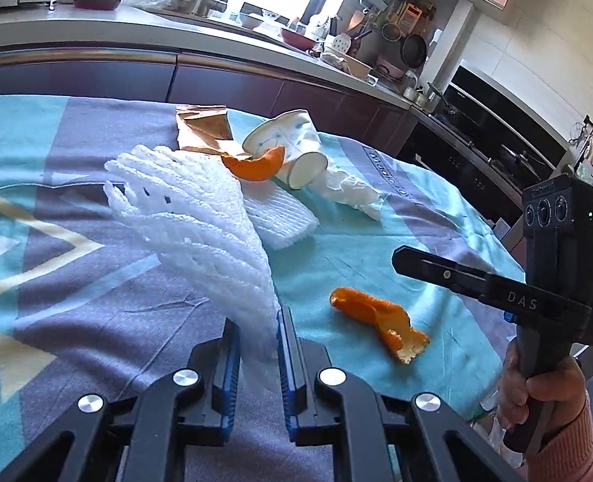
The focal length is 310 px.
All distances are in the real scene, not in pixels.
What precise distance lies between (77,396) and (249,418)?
0.088m

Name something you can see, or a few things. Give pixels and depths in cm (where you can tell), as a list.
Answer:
- white foam net [193, 224]
- tablecloth [51, 315]: 12.4 cm

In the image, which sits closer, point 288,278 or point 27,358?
point 27,358

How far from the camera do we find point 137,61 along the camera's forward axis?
18.00 inches

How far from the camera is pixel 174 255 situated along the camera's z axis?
90 millimetres

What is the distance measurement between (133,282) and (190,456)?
10.6 centimetres

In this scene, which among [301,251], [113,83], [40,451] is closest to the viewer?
[40,451]

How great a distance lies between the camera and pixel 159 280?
179 mm

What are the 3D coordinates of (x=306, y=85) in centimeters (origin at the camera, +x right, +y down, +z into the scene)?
(4.0, -46.7, 86.1)

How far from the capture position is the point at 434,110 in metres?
1.797

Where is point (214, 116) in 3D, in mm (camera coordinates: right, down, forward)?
(-95, -149, 343)

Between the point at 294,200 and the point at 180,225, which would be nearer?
the point at 180,225

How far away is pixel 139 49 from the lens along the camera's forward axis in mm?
444

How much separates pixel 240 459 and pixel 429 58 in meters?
2.363

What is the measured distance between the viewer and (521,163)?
1.373 metres

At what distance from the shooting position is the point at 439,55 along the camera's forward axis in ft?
5.648

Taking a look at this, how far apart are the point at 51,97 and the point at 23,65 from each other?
0.579 ft

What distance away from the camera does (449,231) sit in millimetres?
495
